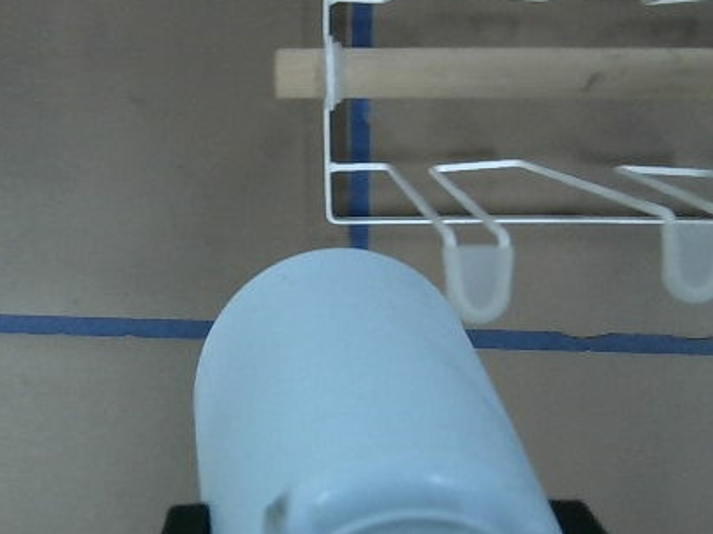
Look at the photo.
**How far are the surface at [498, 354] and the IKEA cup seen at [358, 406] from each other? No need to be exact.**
30 centimeters

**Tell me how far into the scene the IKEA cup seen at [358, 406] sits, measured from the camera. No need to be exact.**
13 centimeters

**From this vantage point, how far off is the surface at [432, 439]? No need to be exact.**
13 centimeters

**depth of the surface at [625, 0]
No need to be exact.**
38 centimeters

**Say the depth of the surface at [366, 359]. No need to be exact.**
14 centimeters

